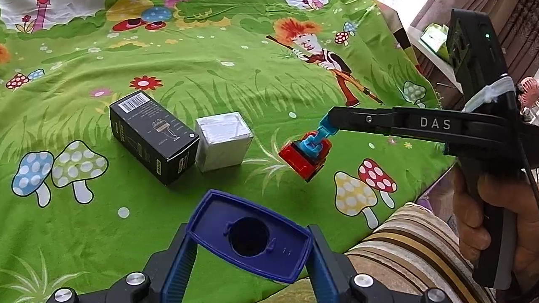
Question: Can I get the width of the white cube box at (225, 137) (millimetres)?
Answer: 48mm

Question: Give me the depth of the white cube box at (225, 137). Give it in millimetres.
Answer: 219mm

